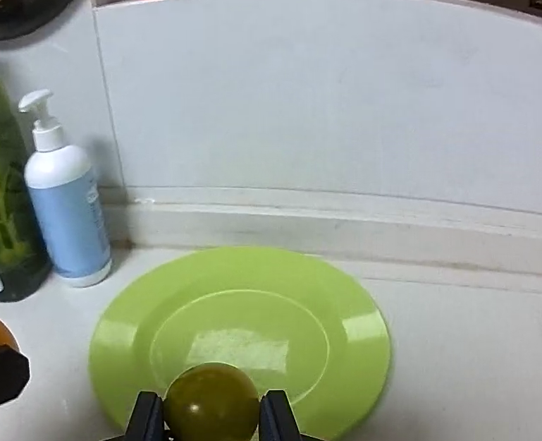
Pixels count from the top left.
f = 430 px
Which would the camera see as farther away: the dark green round fruit at (x=213, y=420) or point (x=362, y=322)?
a: the dark green round fruit at (x=213, y=420) b: point (x=362, y=322)
b
Which would the camera see as farther away: point (x=66, y=250) or point (x=39, y=371)?
a: point (x=39, y=371) b: point (x=66, y=250)
b
Which would the camera see as farther away: point (x=158, y=406) or point (x=405, y=32)?
a: point (x=405, y=32) b: point (x=158, y=406)
a
Which would the camera see as farther away: point (x=435, y=51) or point (x=520, y=408)?
a: point (x=520, y=408) b: point (x=435, y=51)
b
